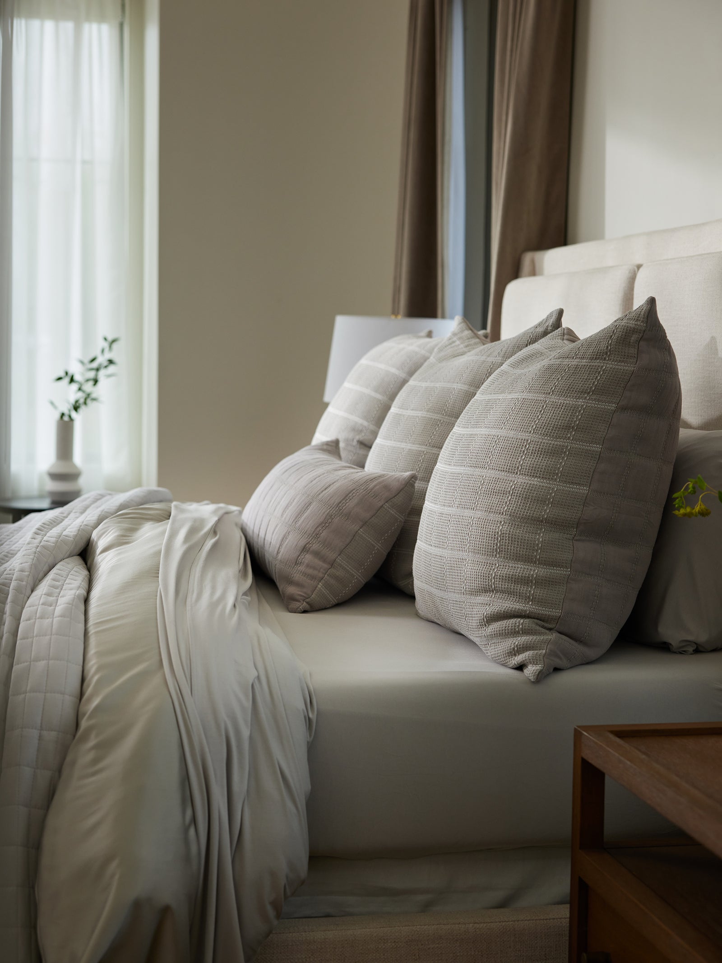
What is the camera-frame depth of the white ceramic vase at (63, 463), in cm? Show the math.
Edge pixels: (64, 419), (63, 503)
Real size across the view: about 36.3 cm
Apparent size = sqrt((64 - 63)^2 + (503 - 419)^2) = 84 px
Focal length: about 900 px
Distance = focal length * real size / apparent size = 900 * 36.3 / 84 = 388.9 cm
